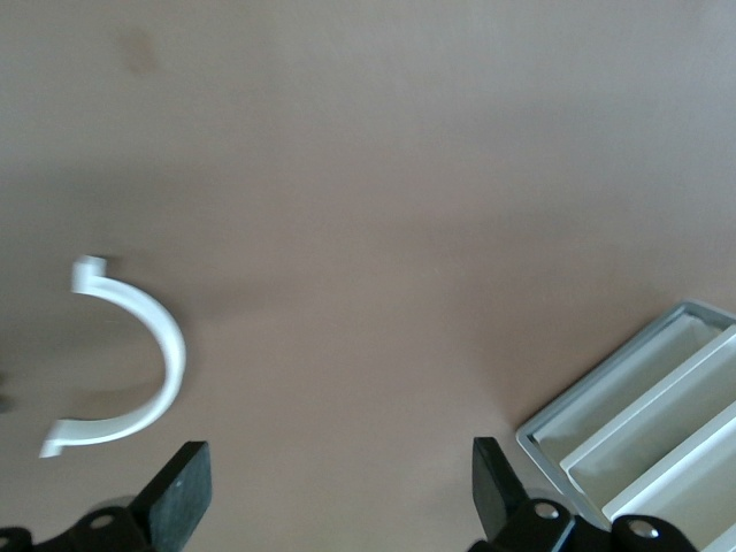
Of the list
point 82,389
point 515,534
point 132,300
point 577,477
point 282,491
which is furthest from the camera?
point 282,491

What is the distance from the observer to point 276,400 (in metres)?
0.470

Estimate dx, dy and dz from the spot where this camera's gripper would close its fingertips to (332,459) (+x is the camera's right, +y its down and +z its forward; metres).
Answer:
(-0.035, 0.146, 0.354)

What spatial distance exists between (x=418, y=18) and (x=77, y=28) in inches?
10.11

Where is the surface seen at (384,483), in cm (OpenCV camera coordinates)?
(1.6, 25.3, 55.4)

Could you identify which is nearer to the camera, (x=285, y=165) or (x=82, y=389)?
(x=285, y=165)

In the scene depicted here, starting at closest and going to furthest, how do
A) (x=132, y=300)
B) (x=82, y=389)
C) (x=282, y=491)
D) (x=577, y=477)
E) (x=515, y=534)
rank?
1. (x=515, y=534)
2. (x=132, y=300)
3. (x=82, y=389)
4. (x=577, y=477)
5. (x=282, y=491)

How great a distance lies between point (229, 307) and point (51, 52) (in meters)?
0.235

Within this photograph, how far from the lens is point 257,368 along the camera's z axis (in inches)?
17.75

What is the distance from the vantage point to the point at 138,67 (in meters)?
0.332

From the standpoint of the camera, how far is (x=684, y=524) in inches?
15.87

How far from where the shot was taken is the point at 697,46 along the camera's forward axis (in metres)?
0.441

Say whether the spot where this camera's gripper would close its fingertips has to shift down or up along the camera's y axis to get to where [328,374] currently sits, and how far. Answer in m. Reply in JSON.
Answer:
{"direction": "down", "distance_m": 0.037}

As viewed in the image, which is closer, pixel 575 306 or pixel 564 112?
pixel 564 112

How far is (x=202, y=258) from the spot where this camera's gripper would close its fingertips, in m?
0.284

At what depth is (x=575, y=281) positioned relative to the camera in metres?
0.511

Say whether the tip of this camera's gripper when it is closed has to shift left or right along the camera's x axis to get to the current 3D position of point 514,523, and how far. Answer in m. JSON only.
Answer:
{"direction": "right", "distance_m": 0.043}

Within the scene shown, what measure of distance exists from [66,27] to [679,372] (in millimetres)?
641

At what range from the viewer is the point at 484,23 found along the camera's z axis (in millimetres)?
383

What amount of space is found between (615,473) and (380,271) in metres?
0.326

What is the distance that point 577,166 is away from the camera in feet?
1.500

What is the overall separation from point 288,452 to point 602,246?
424mm

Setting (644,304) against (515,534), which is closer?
(515,534)

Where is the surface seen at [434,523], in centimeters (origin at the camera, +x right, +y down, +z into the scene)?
(8.5, 33.2, 60.5)

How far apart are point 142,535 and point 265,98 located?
1.101 feet

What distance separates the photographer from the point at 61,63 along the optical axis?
1.051ft

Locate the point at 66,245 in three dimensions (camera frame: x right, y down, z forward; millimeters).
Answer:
(-252, -29, 365)
